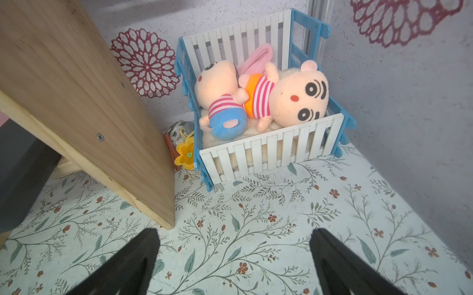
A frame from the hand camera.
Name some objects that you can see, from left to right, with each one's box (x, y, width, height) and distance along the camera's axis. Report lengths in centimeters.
1. wooden board: [0, 0, 174, 229]; 16.3 cm
2. wooden board: [50, 157, 32, 22]; 17.1 cm
3. yellow flower toy: [174, 130, 20, 40]; 38.4 cm
4. white and blue toy crib: [175, 9, 181, 182]; 33.0 cm
5. plush toy: [194, 60, 54, 80]; 34.7 cm
6. wooden board: [200, 150, 21, 34]; 31.0 cm
7. wooden board: [218, 149, 17, 32]; 31.1 cm
8. wooden board: [234, 144, 15, 33]; 31.1 cm
9. pink fabric: [238, 43, 35, 32]; 41.9 cm
10. plush toy: [239, 60, 90, 72]; 29.3 cm
11. wooden board: [251, 139, 12, 34]; 31.5 cm
12. wooden board: [281, 11, 10, 59]; 40.5 cm

